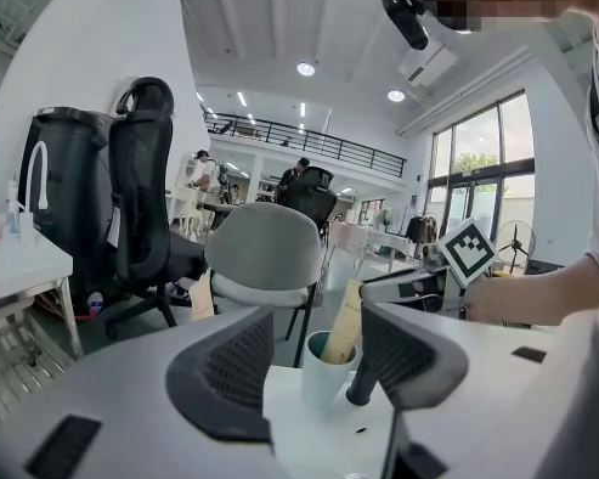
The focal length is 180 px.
The extra depth of pixel (287,134) over pixel (301,63) is 5.8 ft.
Along the camera's viewing axis, the cup seen at (321,365) is 0.7 ft out.
Pixel (287,134) and the cup seen at (321,365) are 20.0 ft apart.
A straight line from pixel (301,63) to pixel (244,112) would be 8.9 ft long.
